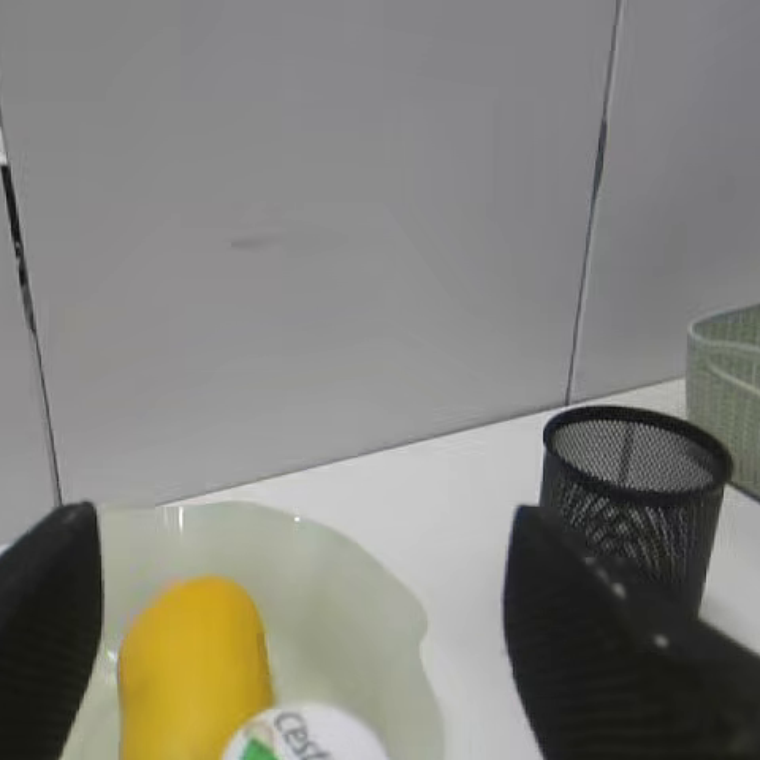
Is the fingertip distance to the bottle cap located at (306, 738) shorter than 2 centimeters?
Nope.
